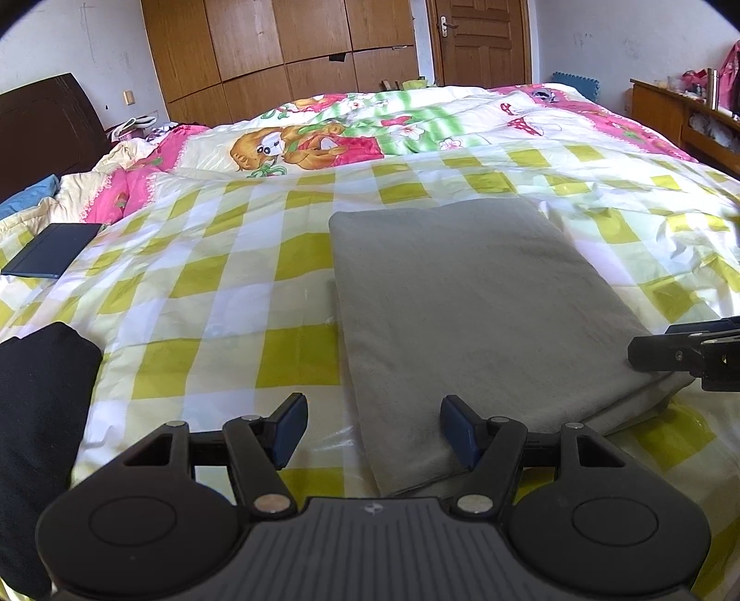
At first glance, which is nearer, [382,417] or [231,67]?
[382,417]

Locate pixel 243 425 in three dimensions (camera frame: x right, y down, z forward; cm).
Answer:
(-3.9, 3.1, 9.4)

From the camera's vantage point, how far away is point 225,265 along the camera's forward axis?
1.032 feet

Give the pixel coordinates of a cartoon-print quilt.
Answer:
(323, 143)

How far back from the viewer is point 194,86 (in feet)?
5.254

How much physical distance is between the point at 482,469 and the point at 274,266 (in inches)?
10.61

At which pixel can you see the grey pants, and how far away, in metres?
[467,304], 0.199 metres

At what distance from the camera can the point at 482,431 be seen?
0.107 meters

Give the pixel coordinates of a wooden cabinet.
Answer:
[680,116]

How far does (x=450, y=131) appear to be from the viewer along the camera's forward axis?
1.875 ft

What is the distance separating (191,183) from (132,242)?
0.164 m

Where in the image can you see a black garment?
[36, 416]

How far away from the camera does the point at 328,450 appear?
17.5cm

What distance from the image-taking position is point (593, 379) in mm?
151

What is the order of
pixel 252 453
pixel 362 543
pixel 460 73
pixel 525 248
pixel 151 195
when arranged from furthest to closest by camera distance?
pixel 460 73 > pixel 151 195 > pixel 525 248 > pixel 252 453 > pixel 362 543

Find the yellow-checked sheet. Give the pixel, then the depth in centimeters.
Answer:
(222, 287), 29.1 centimeters

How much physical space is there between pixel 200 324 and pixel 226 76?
2193mm

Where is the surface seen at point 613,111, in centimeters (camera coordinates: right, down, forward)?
(160.8, -140.9, 155.1)

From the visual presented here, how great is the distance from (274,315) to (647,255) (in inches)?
14.50

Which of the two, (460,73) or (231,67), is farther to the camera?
(460,73)

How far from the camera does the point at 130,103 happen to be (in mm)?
1249

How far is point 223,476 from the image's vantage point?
0.158m
